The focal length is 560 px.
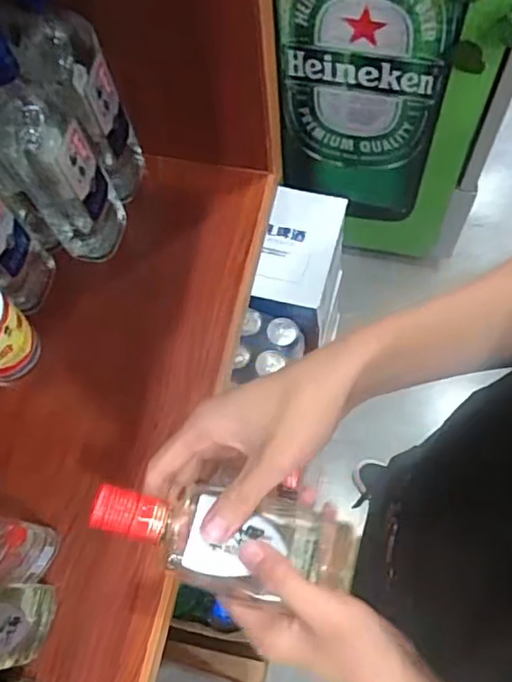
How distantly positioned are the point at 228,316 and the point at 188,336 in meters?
0.05

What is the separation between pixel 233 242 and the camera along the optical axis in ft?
2.15

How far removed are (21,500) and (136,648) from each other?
174 millimetres

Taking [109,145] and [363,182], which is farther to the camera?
[363,182]

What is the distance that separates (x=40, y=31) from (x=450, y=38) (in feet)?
2.76

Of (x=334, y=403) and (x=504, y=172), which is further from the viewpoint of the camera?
(x=504, y=172)

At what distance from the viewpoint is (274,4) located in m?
1.14

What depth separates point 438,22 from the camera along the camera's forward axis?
42.53 inches

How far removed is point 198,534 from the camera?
1.041 feet

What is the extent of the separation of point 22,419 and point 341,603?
1.281 feet

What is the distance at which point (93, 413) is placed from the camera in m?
0.59

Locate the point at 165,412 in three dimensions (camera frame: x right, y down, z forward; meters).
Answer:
(-0.094, 0.080, 0.604)

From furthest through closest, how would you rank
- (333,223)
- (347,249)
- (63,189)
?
(347,249) > (333,223) > (63,189)

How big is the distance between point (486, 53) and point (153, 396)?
0.93m

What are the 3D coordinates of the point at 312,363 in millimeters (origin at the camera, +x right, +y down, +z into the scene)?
(36, 15, 343)

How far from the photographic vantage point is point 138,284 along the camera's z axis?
2.133ft

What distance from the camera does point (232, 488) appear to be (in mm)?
314

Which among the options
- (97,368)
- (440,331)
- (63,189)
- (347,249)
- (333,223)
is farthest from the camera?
(347,249)

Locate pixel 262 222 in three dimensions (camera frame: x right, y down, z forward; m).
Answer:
(0.011, -0.124, 0.635)

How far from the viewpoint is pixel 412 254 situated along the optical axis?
174.3 centimetres

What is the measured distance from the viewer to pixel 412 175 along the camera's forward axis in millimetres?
1464

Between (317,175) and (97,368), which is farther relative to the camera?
(317,175)

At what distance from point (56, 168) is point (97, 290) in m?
0.14
